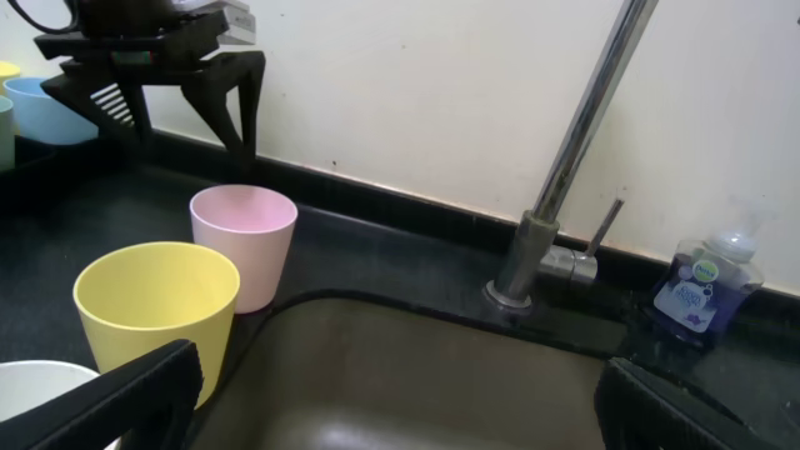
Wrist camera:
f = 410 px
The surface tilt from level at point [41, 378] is 53 degrees.
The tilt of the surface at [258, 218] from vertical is 19 degrees.
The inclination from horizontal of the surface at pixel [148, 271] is 70 degrees.
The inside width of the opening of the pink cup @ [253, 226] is 6.6 centimetres.
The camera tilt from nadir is 62 degrees.
